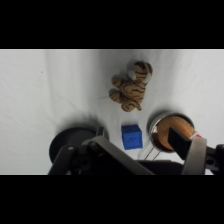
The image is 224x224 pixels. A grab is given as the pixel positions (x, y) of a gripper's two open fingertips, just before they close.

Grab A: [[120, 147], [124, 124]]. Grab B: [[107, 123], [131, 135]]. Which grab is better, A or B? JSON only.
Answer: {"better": "A", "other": "finger_hits_object"}

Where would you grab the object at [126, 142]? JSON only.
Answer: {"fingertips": [[119, 137], [142, 134]]}

